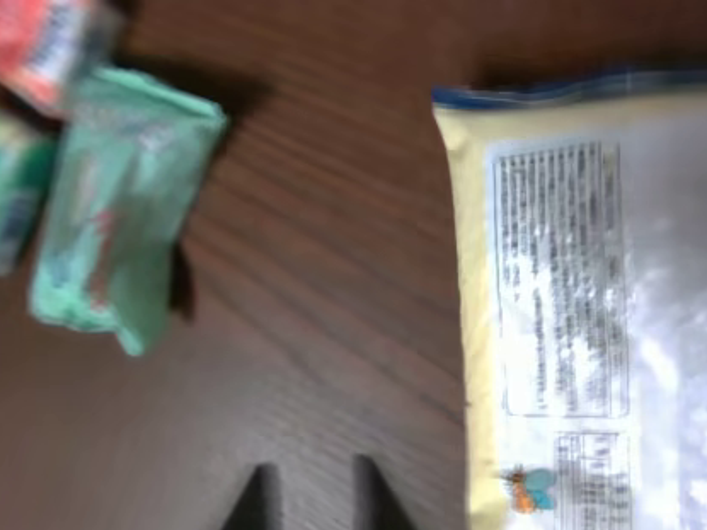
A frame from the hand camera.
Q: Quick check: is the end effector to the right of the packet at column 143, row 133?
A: Yep
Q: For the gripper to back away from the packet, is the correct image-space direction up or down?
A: down
